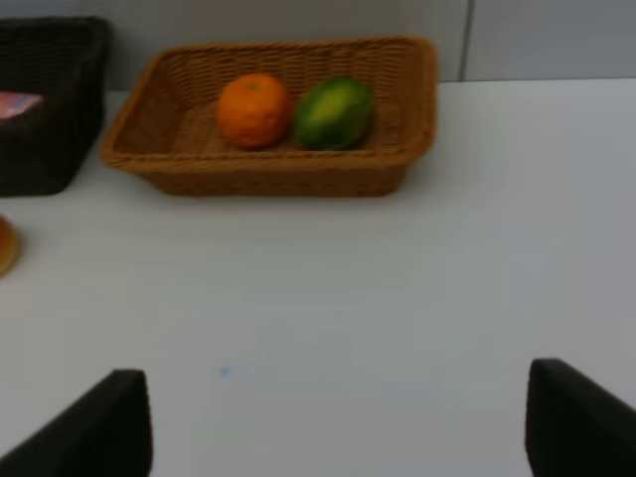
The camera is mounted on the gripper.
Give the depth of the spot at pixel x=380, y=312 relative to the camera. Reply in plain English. The range from the camera to the spot at pixel x=380, y=312 is 17.9 inches.
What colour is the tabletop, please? Pale grey-white
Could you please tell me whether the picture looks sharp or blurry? The picture looks rather soft and slightly blurry.
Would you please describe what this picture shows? A brown woven basket holding a round orange item and a green one sits at the back of a pale tabletop, with part of a black container to its left and dark gripper tips at the bottom corners.
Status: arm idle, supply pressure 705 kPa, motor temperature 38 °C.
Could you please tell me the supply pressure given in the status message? 705 kPa
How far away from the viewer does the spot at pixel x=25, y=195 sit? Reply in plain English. The spot at pixel x=25, y=195 lies at roughly 23.3 inches from the camera.
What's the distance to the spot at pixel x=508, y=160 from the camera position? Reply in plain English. The spot at pixel x=508, y=160 has a depth from the camera of 21.9 inches.
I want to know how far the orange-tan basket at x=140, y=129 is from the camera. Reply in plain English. The scene depth at the orange-tan basket at x=140, y=129 is 22.4 inches.
